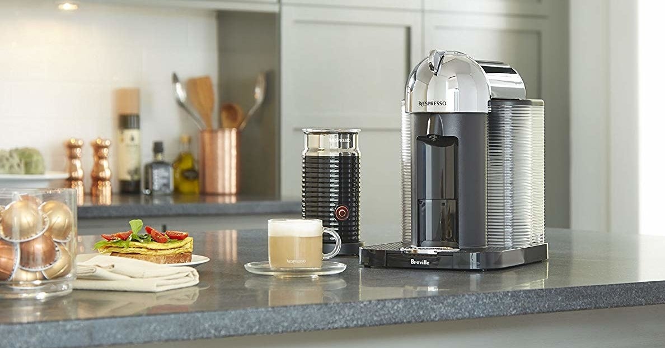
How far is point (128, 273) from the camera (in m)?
1.95
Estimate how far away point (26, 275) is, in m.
1.87
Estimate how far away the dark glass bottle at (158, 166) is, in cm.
434.1
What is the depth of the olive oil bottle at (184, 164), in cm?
446.0
